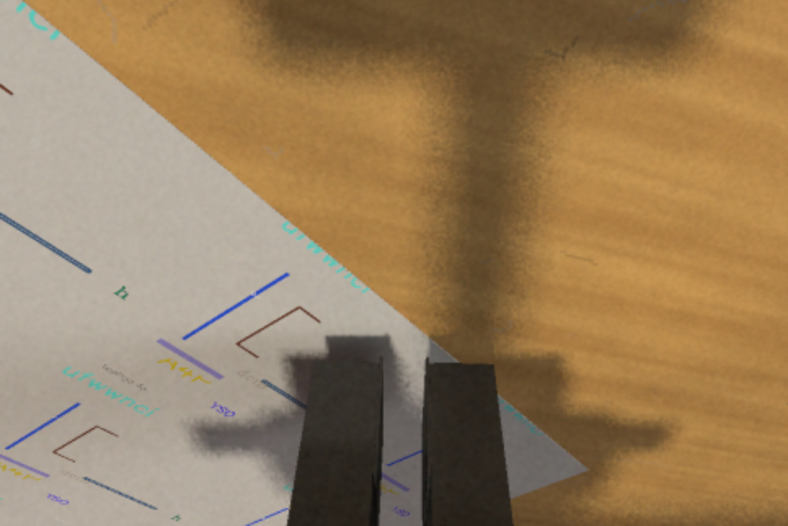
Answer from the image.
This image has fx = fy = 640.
[request] left/right distance from the fingertips to the surface at (617, 464)
Give it in centimetres. Reply in plain English.
[reply] Best guess: 5.1 cm right.
[request] left/right distance from the fingertips to the surface at (601, 244)
Give it in centimetres. Reply in plain English.
[reply] Best guess: 3.3 cm right.
[request] I need the approach-axis distance from the fingertips to the surface at (601, 244). Give it in centimetres. Reply in plain English.
[reply] Roughly 0.7 cm.
[request] Robot, how far forward along the gripper's axis is the surface at (617, 464) from your fingertips (centimetres)? Reply in plain English.
[reply] 1.2 cm along the approach axis.
